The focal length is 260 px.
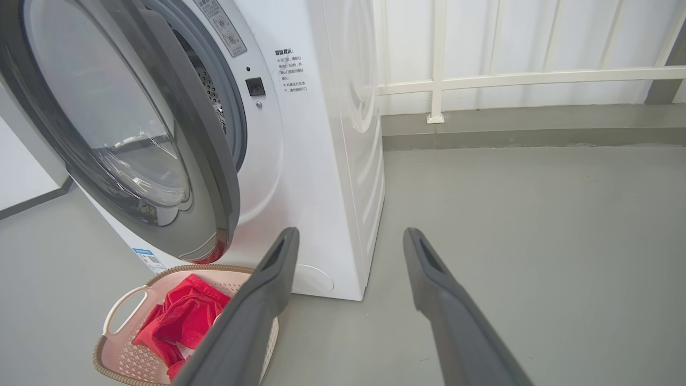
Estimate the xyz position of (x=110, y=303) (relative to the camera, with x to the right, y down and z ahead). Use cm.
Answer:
(-58.7, 27.7, 62.8)

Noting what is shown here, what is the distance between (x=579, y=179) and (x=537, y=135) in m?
0.214

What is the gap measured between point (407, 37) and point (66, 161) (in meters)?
0.986

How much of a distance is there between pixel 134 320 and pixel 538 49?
133.4 cm

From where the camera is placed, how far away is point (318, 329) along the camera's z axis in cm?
49.8

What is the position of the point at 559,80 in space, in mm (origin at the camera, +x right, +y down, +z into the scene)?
(751, -391, 881)

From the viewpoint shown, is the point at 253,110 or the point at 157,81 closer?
the point at 157,81

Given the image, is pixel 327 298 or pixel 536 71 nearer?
pixel 327 298

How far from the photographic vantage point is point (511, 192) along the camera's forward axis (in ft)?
2.451

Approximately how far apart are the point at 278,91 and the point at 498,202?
670mm

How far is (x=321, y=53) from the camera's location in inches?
11.18

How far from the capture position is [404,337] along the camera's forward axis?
1.510ft

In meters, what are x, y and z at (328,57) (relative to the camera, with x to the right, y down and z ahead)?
(-0.018, -0.158, 0.303)

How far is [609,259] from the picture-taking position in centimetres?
51.7

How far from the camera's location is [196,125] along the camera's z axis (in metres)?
0.223

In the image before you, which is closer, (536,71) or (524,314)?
(524,314)

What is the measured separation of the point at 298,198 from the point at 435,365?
347 millimetres

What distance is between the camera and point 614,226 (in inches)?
23.01

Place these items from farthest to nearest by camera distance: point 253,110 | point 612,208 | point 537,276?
point 612,208 → point 537,276 → point 253,110

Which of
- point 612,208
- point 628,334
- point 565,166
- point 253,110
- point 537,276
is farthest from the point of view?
point 565,166

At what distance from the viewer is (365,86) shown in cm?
49.1

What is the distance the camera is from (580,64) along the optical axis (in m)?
0.856

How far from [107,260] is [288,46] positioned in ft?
2.859
